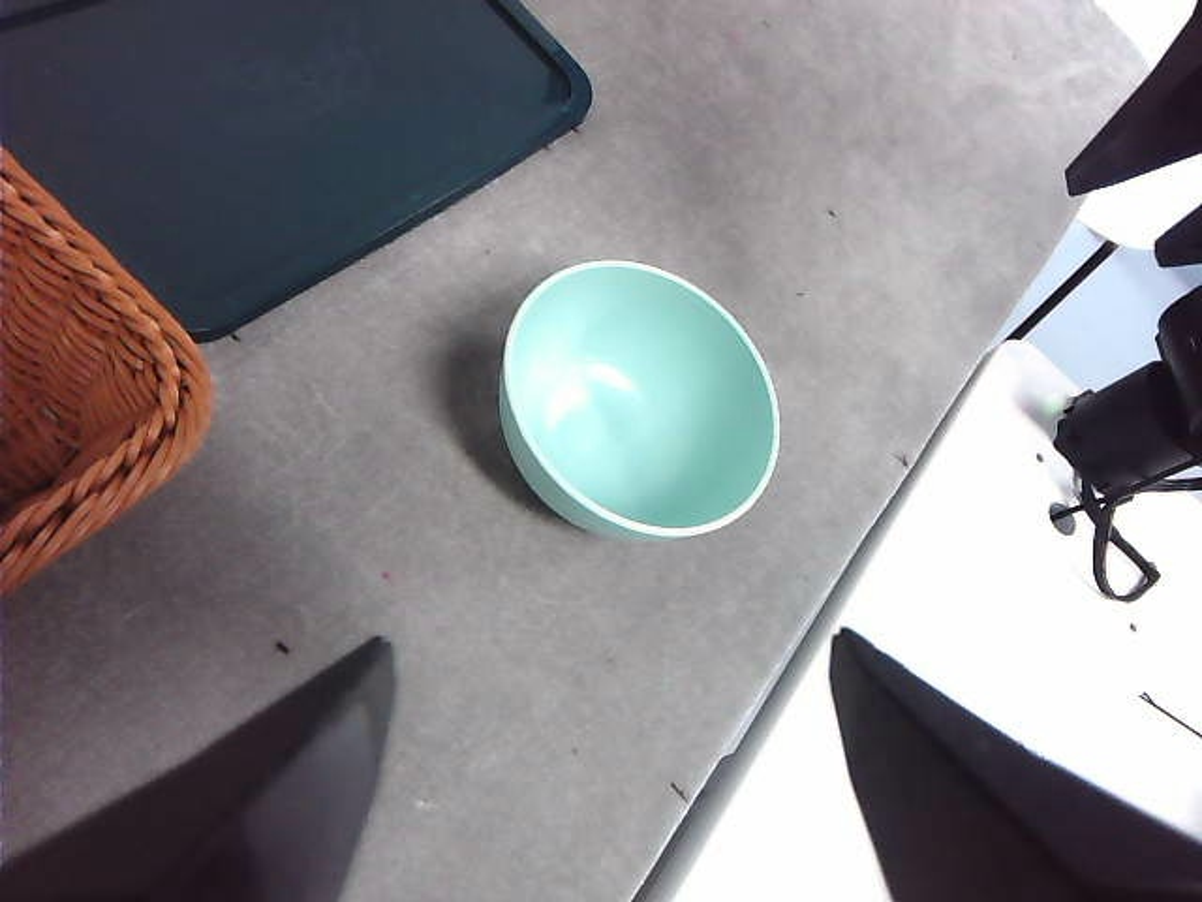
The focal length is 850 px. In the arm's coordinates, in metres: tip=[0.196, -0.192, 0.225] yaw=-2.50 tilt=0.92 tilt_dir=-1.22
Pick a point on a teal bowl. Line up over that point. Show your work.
Teal bowl: at (639, 399)
Going straight down, the gripper lands at: (408, 814)
Gap right in the picture ≈ 0.083 m
Gap up in the picture ≈ 0.179 m
Picture right, in the arm's axes = (cos(yaw), sin(yaw)) = (cos(-2.50), sin(-2.50)) = (-0.801, -0.598)
Picture up, in the arm's axes = (-sin(yaw), cos(yaw)) = (0.598, -0.801)
Move = gap right · picture right + gap up · picture up = 0.083 · (-0.801, -0.598) + 0.179 · (0.598, -0.801) = (0.041, -0.193) m
Goal = tip + move = (0.196, -0.192) + (0.041, -0.193) = (0.237, -0.385) m
Distance to move = √(0.041² + (-0.193)²) = 0.197 m
Already lined up (within 0.02 m)? 0.197 ≥ 0.02, so no
